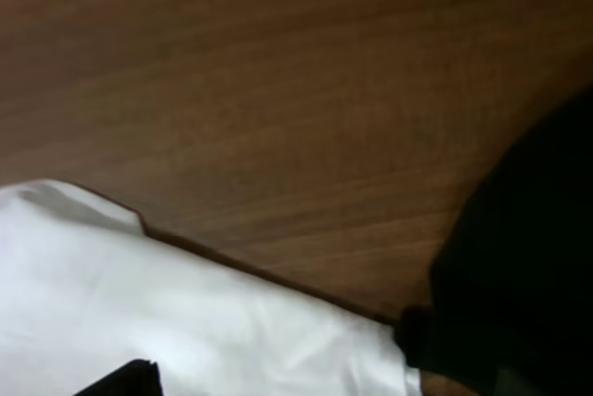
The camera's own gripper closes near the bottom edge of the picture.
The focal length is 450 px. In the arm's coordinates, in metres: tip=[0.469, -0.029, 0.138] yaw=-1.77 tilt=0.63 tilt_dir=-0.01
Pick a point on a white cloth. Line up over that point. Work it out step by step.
White cloth: at (41, 296)
Going straight down, the gripper lands at: (367, 336)
Offset right in the picture ≈ -0.201 m
Offset up in the picture ≈ 0.020 m
Picture right, in the arm's axes = (cos(yaw), sin(yaw)) = (cos(-1.77), sin(-1.77)) = (-0.198, -0.980)
Picture up, in the arm's axes = (-sin(yaw), cos(yaw)) = (0.980, -0.198)
Move = offset right × picture right + offset up × picture up = -0.201 × (-0.198, -0.980) + 0.020 × (0.980, -0.198) = (0.059, 0.193) m
Target = tip + move = (0.469, -0.029) + (0.059, 0.193) = (0.528, 0.164) m
Distance to move = √(0.059² + 0.193²) = 0.202 m
Lined up before moving (within 0.02 m)? 0.202 ≥ 0.02, so no
